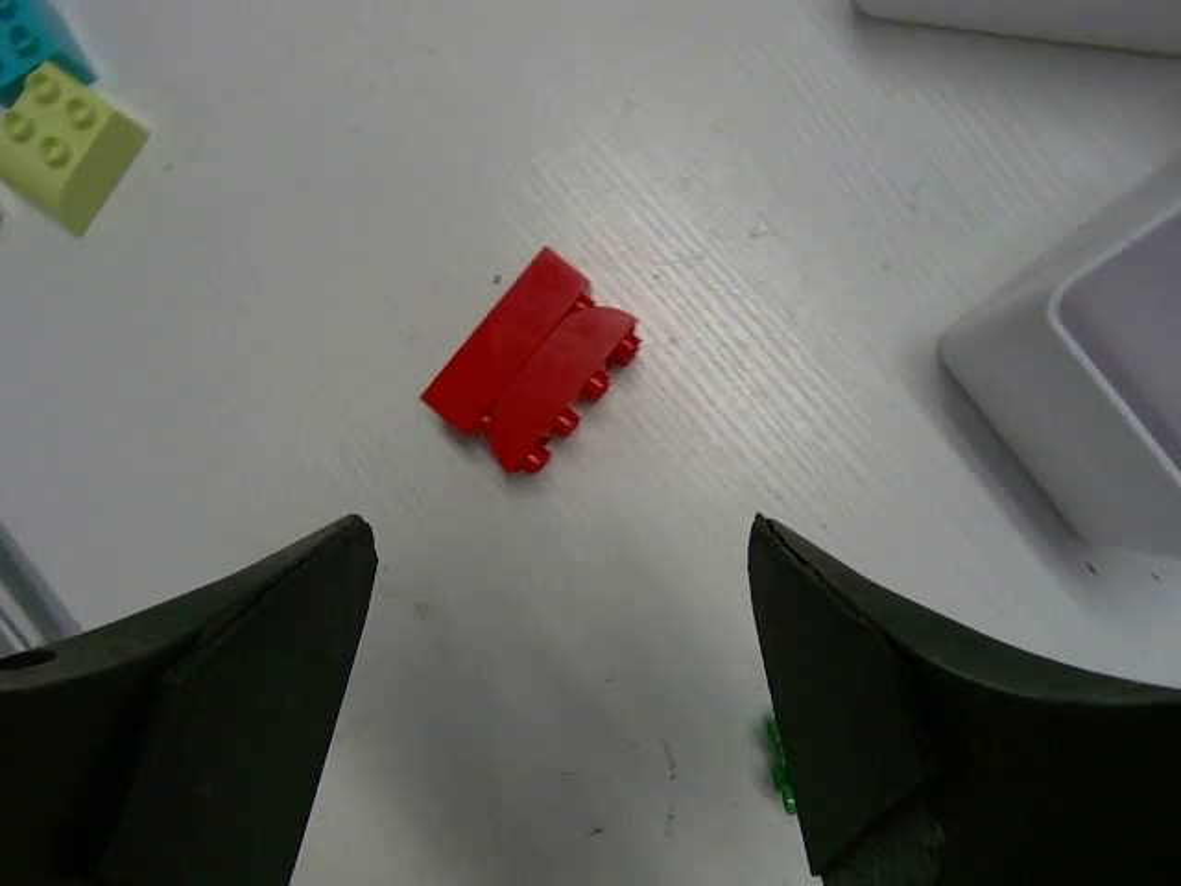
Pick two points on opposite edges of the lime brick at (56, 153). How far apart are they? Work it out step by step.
Actual size ≈ 4.6 cm
Opposite edges: (25, 198), (97, 97)
Size in pixels = √((97 − 25)² + (198 − 97)²) = 124 px
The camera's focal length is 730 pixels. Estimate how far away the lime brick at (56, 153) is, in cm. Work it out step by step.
Depth = focal length × actual size / size in pixels = 730 × 4.6 / 124 = 27.1 cm
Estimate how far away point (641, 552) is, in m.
0.257
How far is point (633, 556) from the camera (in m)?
0.257
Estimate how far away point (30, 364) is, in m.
0.270
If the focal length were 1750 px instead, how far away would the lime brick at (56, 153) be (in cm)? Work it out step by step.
Depth = focal length × actual size / size in pixels = 1750 × 4.6 / 124 = 64.9 cm
